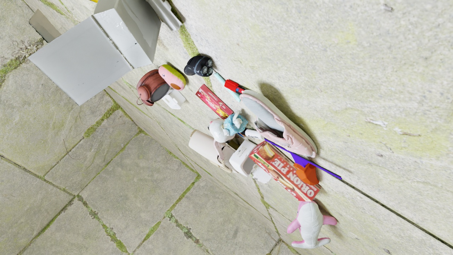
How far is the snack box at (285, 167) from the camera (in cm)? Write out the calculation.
Edges: (255, 147), (314, 197)
Physical span ≈ 25.6 cm
Span in the image = √((314 - 255)² + (197 - 147)²) = 77 px
Focal length ≈ 320 px
Distance from the camera = focal length × physical span / span in the image = 320 × 25.6 / 77 = 106.4 cm
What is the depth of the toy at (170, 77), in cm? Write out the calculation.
Edges: (160, 66), (184, 88)
Physical span ≈ 11.3 cm
Span in the image = √((184 - 160)² + (88 - 66)²) = 33 px
Distance from the camera = focal length × physical span / span in the image = 320 × 11.3 / 33 = 109.6 cm
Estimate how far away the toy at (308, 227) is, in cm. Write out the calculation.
Edges: (289, 224), (335, 224)
Physical span ≈ 17.7 cm
Span in the image = 335 - 289 = 46 px
Distance from the camera = focal length × physical span / span in the image = 320 × 17.7 / 46 = 123.1 cm
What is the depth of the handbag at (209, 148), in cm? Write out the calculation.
Edges: (188, 143), (236, 172)
Physical span ≈ 21.6 cm
Span in the image = √((236 - 188)² + (172 - 143)²) = 56 px
Distance from the camera = focal length × physical span / span in the image = 320 × 21.6 / 56 = 123.4 cm
